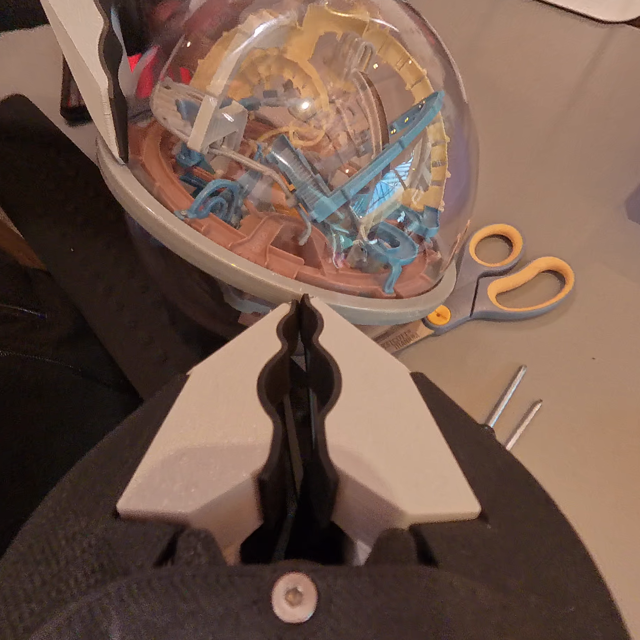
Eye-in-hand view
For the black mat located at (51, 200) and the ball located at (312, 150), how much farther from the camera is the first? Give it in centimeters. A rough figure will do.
21 centimeters
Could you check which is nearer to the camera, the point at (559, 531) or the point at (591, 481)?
the point at (559, 531)
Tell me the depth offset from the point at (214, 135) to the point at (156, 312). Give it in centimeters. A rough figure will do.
15 centimeters
